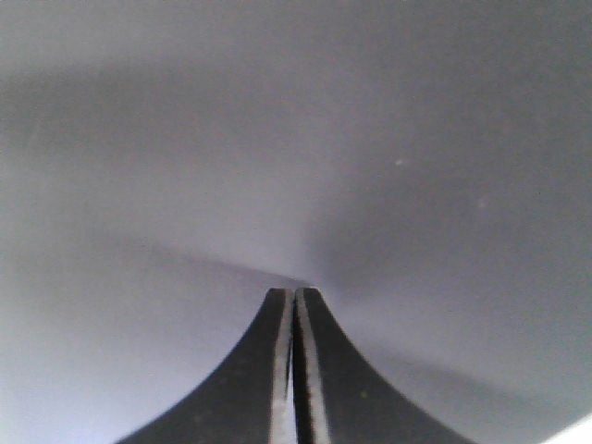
* **less depth (the surface at (228, 314) vs the surface at (205, 423)):** the surface at (205, 423)
* **sensor-to-surface at (165, 30) distance:** 0.12 m
* **farther from viewpoint the surface at (452, 302) vs the surface at (186, 314):** the surface at (186, 314)
* **the surface at (326, 117) distance from viewpoint:** 0.11 m
* **the surface at (326, 117) to the surface at (205, 423) straight line:** 0.07 m
* **camera-to-surface at (181, 202) distance:** 0.13 m
* **the surface at (452, 302) → the surface at (165, 30) length:** 0.10 m
